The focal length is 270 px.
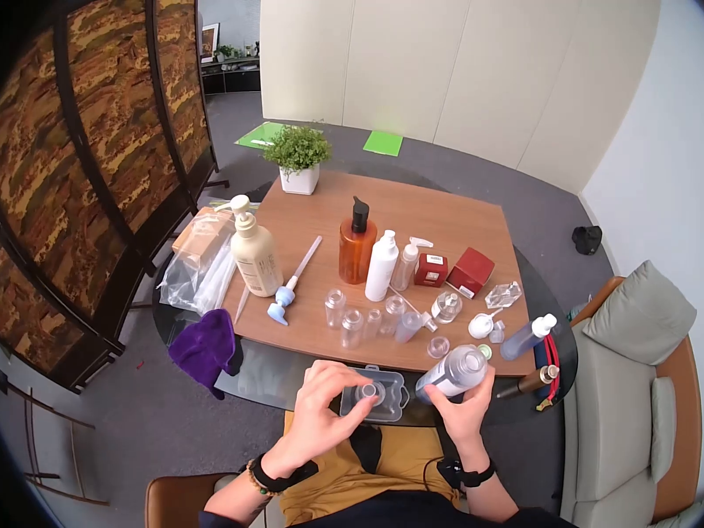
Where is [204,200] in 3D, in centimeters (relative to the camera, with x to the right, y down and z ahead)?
(-103.0, -43.2, 163.8)

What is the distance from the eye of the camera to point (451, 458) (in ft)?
1.194

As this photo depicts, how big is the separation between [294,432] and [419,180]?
2.754ft

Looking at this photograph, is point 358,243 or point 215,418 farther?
point 215,418

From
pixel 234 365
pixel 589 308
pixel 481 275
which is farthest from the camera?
pixel 589 308

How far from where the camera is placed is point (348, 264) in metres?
0.573

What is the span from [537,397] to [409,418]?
30.3 cm

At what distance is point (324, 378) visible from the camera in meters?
0.304

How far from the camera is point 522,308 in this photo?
568mm

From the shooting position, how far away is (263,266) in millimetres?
457

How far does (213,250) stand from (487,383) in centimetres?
62.0

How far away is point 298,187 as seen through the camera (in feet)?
2.407

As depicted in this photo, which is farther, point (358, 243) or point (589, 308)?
point (589, 308)

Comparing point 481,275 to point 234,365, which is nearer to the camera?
point 234,365

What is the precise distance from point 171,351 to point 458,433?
1.843 ft

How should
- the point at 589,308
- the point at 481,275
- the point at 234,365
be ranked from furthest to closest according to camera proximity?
the point at 589,308 > the point at 481,275 > the point at 234,365

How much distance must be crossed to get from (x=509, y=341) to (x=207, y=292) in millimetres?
645

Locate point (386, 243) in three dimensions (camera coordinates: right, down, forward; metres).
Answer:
(0.056, -0.034, 0.436)

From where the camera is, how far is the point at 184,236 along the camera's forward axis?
1.842 feet

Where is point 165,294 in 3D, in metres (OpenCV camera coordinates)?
(-0.419, 0.066, 0.494)

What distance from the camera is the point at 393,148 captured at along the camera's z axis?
237.0 centimetres

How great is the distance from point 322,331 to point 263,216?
37.5cm

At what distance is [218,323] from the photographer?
48.7 centimetres
